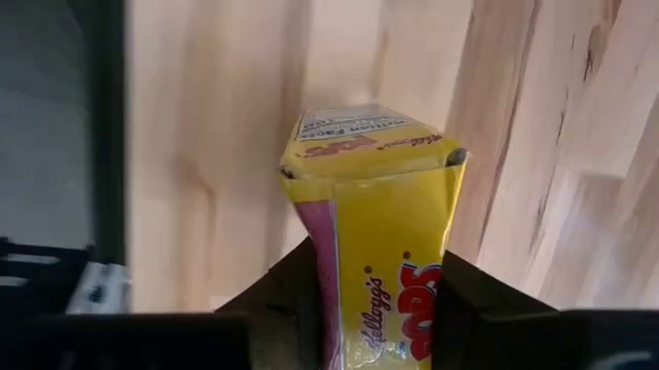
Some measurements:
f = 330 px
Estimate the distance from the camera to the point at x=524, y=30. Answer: Approximately 8 inches
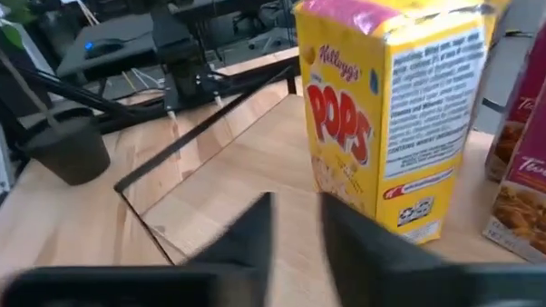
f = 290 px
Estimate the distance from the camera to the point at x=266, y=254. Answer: Approximately 3 inches
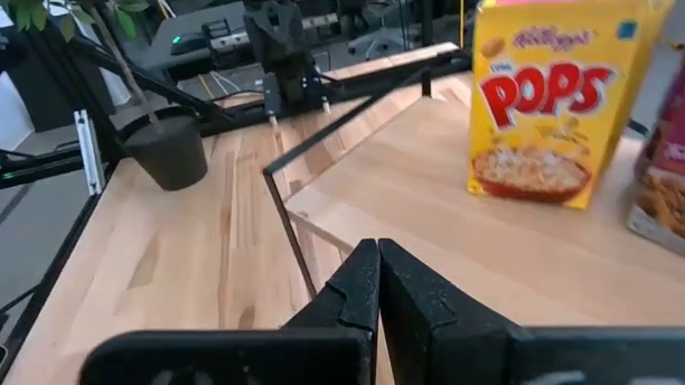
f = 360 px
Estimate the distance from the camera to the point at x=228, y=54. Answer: Approximately 39 inches
